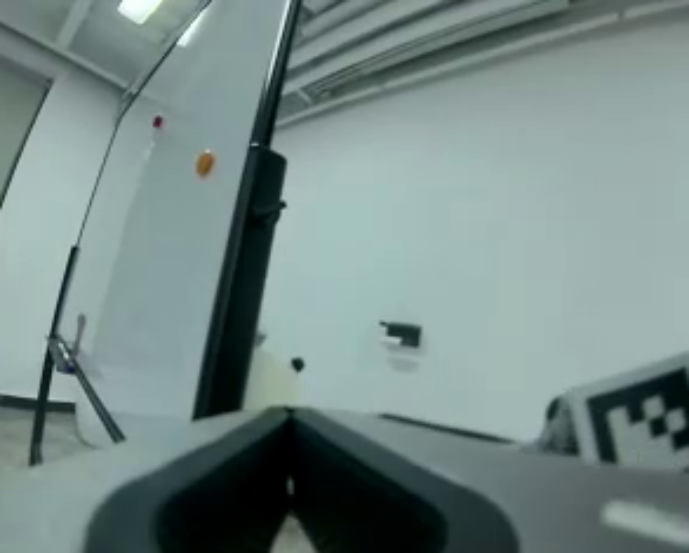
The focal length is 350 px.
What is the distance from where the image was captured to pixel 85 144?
7.079ft

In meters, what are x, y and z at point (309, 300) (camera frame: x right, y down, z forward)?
(-0.188, 0.129, 1.923)

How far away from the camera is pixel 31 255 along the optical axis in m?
1.88

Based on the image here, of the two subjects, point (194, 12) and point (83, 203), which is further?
point (83, 203)

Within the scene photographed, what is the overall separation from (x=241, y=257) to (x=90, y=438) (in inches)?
84.67

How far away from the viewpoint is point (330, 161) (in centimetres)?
207.6

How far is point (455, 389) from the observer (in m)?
1.41

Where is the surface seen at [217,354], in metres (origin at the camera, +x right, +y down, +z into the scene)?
(-0.093, 0.060, 0.253)

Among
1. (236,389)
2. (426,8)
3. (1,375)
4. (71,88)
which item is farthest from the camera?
(71,88)

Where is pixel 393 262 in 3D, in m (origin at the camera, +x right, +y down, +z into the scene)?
(0.235, -0.065, 1.698)

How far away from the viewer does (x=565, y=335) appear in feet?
4.08

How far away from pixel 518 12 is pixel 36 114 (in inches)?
125.57

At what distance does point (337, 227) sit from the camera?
193.7 cm

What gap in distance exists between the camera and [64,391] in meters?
2.03

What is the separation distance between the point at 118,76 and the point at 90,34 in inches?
15.54

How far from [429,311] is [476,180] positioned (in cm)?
62.3

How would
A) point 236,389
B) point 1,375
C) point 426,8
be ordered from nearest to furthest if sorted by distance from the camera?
point 236,389
point 426,8
point 1,375

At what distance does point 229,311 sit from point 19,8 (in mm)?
3015

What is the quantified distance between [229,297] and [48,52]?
3.08m

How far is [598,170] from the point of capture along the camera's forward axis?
1276 millimetres

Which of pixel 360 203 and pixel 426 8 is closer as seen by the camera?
pixel 426 8

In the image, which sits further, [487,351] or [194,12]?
[194,12]

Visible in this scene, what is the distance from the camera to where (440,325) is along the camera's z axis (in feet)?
4.95
